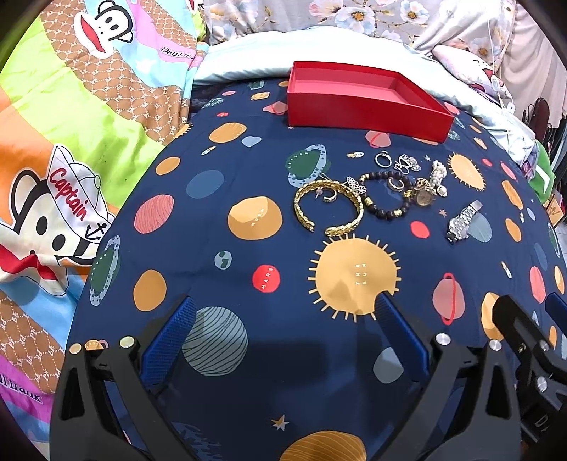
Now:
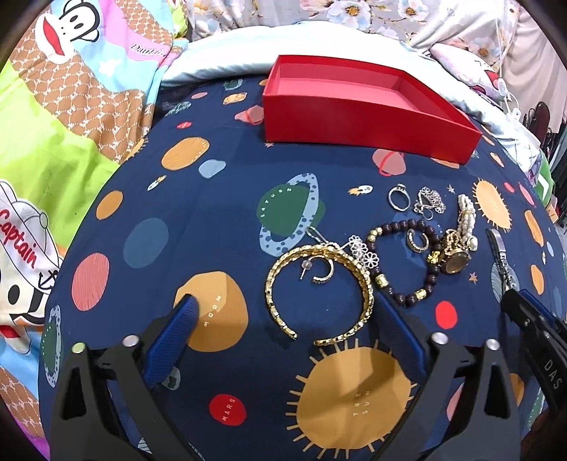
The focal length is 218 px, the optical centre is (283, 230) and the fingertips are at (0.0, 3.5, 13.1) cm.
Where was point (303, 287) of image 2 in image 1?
[317, 203]
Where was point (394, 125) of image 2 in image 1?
[385, 114]
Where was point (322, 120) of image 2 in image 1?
[330, 110]
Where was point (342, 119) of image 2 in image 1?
[345, 110]
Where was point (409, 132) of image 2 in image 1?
[396, 119]
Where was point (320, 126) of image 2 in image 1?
[329, 115]
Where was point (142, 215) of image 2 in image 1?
[200, 169]
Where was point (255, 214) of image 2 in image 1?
[284, 166]
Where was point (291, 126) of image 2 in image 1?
[306, 115]
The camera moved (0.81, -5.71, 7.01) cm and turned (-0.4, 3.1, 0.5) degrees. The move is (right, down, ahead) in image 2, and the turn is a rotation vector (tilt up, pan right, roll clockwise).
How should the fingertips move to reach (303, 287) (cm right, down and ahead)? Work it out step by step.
Same point in image 1: (317, 203)
Lens distortion: small
With the camera's turn undone = (317, 203) rotated by (0.4, -3.1, -0.5) degrees = (305, 201)
Shift in y = 201 − 287 = -86 px
Pixels from centre = 201 − 230 = -29 px
Depth = (focal length × move down − pixels from centre × move ahead) ÷ shift = (218 × (-5.71) − (-29) × 7.01) ÷ (-86) = (-1244.78 − (-203.29)) ÷ (-86) = -1041.49 ÷ (-86) = 12.1 cm
Right of the camera = (x − centre x) × depth ÷ focal length = (303 − 283) × 12.1 ÷ 218 = 1.1 cm
Down from the camera = (y − centre y) × depth ÷ focal length = (287 − 230) × 12.1 ÷ 218 = 3.2 cm
Offset = (right, down, depth) − fingertips = (1.1, 3.2, 12.1) − (0.0, 3.5, 13.1) = (1.1, -0.3, -1.0) cm
Is that point where the fingertips would close? yes
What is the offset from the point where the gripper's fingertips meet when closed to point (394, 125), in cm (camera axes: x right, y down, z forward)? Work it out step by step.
Same point in image 1: (385, 114)
Lens distortion: too large to triangulate
Estimated depth ≈ 16.7 cm
Right of the camera ≈ 10.4 cm
Down from the camera ≈ -9.9 cm
Offset = (right, down, depth) − fingertips = (10.4, -9.9, 16.7) − (0.0, 3.5, 13.1) = (10.4, -13.4, 3.6) cm
Is that point where the fingertips would close? no
